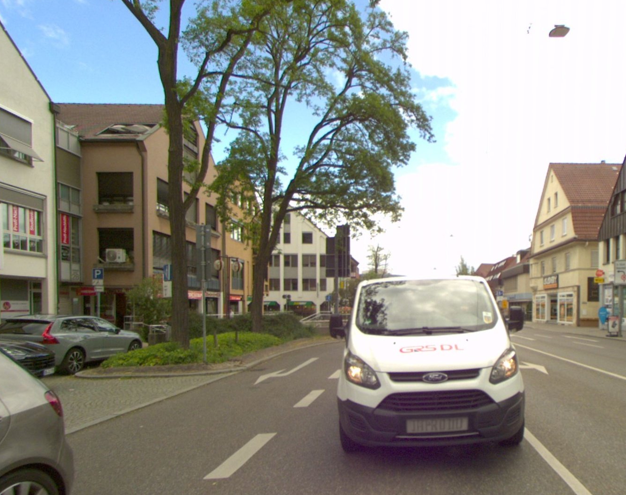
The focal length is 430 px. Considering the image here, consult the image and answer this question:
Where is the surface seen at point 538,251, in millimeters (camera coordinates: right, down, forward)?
(23599, 150, 41012)

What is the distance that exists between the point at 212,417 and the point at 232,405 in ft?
2.79

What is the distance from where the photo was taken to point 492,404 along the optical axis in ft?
11.1

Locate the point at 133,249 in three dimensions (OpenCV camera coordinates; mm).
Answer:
(-10077, 369, 28501)

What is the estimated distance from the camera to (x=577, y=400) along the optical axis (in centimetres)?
616

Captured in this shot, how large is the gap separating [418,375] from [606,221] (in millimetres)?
29885

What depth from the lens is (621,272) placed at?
19.0 metres

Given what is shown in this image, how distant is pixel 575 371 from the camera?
887 cm

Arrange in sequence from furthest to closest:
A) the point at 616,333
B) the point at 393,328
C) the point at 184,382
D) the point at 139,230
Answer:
the point at 139,230 > the point at 616,333 > the point at 184,382 > the point at 393,328

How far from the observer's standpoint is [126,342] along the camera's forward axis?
51.7 feet

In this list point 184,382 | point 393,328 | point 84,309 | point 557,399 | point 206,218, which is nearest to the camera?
point 393,328

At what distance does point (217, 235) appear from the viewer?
36553 millimetres

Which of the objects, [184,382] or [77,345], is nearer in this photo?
[184,382]

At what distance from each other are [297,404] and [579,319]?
102 ft

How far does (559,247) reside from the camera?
112 feet

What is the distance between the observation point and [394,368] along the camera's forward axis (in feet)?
12.4

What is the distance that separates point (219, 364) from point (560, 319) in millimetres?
33045

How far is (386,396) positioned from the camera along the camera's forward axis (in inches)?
141

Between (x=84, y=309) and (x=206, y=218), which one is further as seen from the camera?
(x=206, y=218)

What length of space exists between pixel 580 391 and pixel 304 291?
5523 cm

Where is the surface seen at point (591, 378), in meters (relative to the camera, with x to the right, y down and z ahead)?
(6.00, 2.76, 7.85)

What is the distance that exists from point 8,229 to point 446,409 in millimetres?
24357

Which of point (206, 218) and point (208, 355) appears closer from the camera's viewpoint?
point (208, 355)
